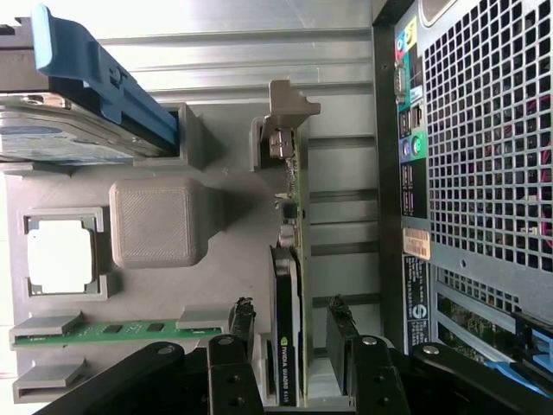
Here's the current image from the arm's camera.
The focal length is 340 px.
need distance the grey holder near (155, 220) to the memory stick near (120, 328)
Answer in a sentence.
The straight-line distance between the grey holder near (155, 220) and the memory stick near (120, 328) is 0.166 m.

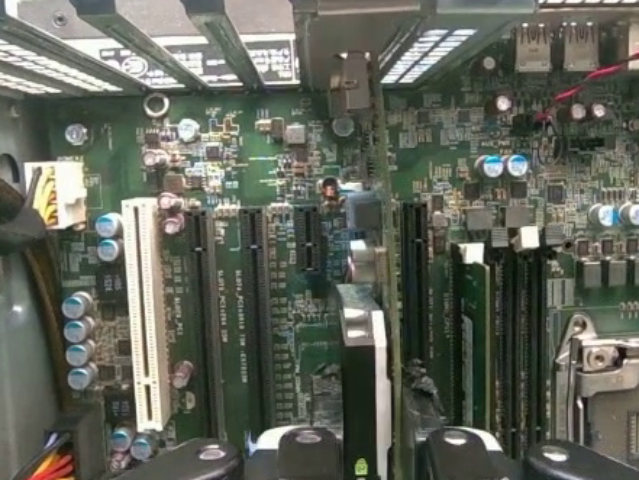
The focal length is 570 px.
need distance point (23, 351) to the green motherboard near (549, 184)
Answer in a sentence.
The straight-line distance between point (23, 351) and the green motherboard near (549, 184) is 0.205 m.

